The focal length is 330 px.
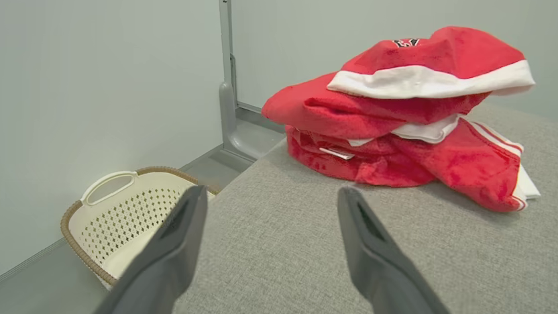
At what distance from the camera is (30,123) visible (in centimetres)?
48.0

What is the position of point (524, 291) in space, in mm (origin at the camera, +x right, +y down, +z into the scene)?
(162, 88, 212)

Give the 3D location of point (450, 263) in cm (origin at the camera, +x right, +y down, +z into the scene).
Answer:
(12.1, 7.5, 23.1)

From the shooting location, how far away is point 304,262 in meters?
0.234

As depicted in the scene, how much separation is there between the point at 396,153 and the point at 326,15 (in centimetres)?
66.9

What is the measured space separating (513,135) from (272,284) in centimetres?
33.4

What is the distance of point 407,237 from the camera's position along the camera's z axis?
0.250 meters

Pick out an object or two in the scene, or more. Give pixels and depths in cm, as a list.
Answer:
- basket (128,217): 67.5 cm
- garment (404,117): 28.9 cm

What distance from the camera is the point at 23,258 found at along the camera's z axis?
53.1 cm

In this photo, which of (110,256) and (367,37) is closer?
(110,256)

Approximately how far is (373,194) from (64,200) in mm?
548

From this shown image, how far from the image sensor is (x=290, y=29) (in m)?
0.942

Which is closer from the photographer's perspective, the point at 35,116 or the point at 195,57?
the point at 35,116

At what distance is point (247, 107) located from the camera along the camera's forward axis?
3.801 feet

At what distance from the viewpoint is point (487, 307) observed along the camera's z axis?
204 mm

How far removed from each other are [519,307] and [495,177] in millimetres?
99

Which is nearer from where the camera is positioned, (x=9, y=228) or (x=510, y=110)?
(x=510, y=110)

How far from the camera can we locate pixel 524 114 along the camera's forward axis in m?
0.439
